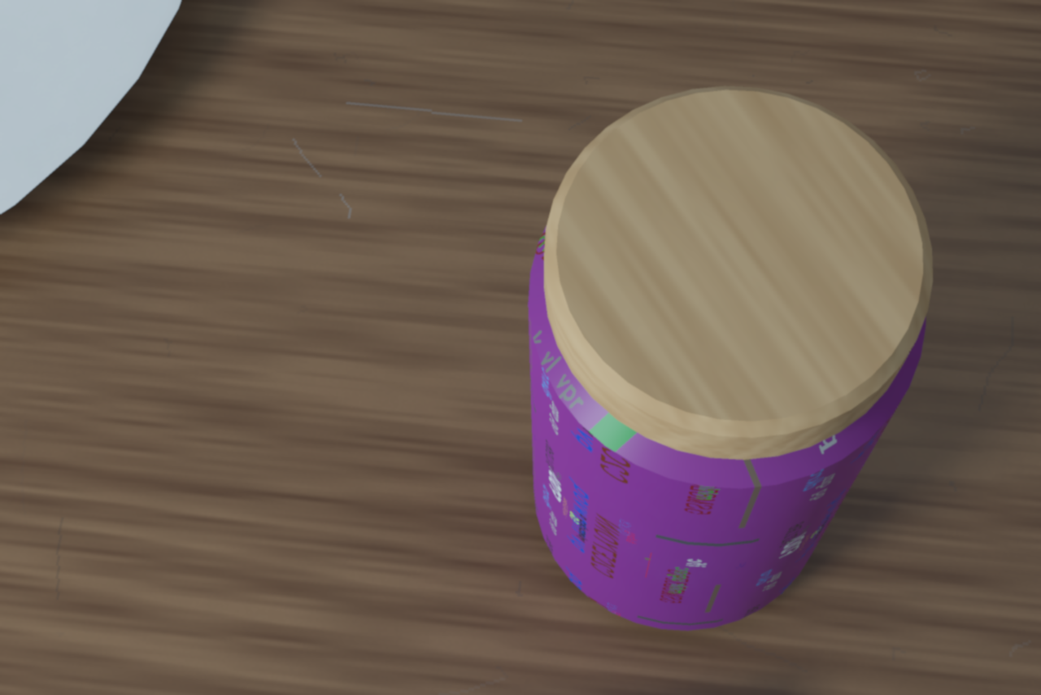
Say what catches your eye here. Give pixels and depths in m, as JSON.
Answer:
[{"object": "jar", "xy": [716, 347], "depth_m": 0.256}]

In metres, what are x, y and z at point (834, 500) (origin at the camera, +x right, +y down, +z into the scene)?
(0.059, 0.029, 0.304)

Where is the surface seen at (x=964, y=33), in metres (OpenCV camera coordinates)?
(0.120, -0.085, 0.436)

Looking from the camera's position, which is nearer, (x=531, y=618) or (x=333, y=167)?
(x=531, y=618)

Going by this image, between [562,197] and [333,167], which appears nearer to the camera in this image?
[562,197]

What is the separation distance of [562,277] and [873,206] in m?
0.053

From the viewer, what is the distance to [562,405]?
0.276m

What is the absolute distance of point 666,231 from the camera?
0.866 feet

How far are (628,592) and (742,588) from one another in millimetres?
25

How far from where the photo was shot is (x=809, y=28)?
43.7 centimetres

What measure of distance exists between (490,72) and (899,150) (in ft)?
0.361

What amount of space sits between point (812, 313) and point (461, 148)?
0.184 meters

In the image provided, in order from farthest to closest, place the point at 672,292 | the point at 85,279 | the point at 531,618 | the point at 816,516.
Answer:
the point at 85,279
the point at 531,618
the point at 816,516
the point at 672,292

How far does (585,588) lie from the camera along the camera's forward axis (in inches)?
14.52

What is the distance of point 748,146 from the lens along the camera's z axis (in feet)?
0.885

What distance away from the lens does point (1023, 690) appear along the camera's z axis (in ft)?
1.214

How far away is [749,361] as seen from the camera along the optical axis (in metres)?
0.255

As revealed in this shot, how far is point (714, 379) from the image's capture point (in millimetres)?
254
